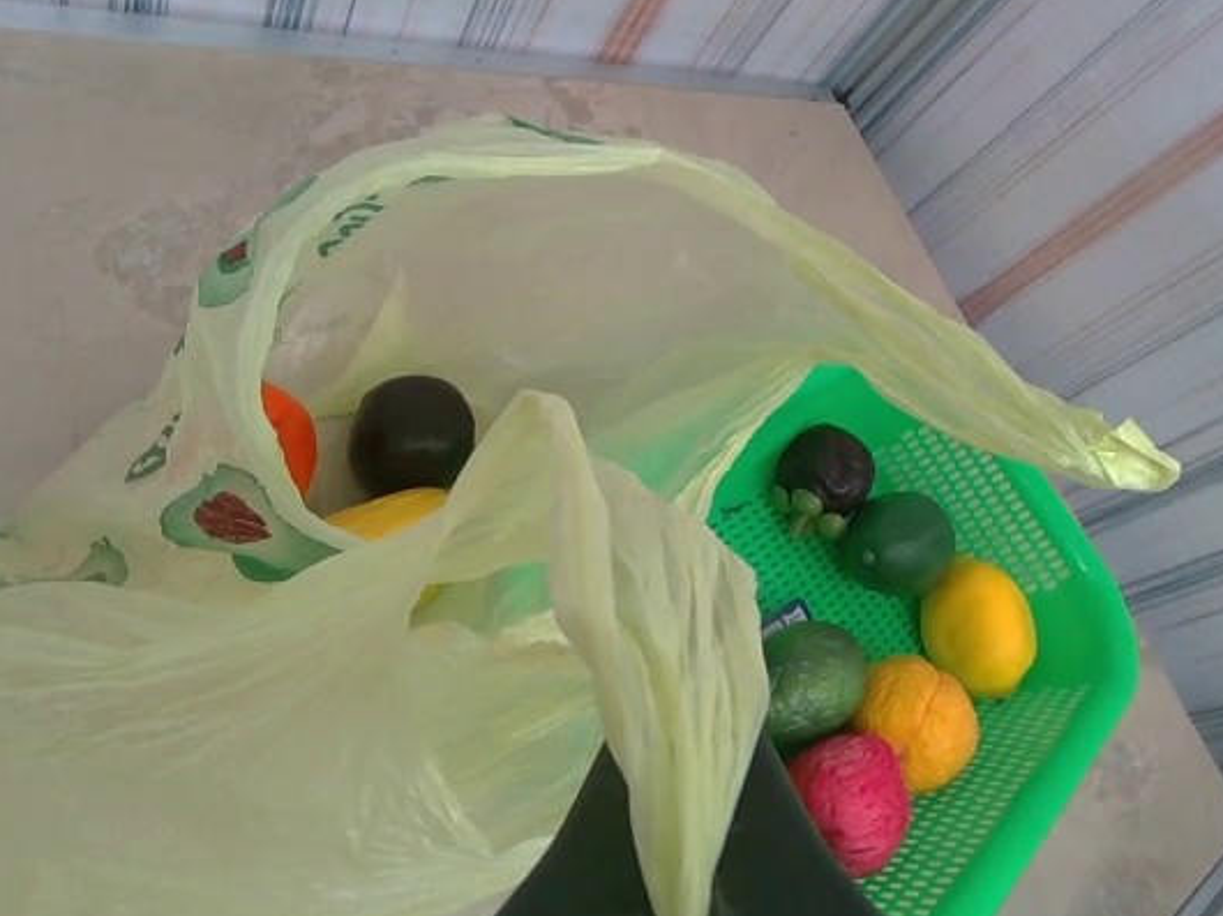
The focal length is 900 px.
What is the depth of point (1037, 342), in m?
0.828
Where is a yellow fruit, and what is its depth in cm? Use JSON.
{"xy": [979, 628], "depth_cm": 55.0}
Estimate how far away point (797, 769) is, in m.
0.446
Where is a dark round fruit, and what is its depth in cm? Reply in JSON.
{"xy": [414, 421], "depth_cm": 41.7}
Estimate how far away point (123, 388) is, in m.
0.408
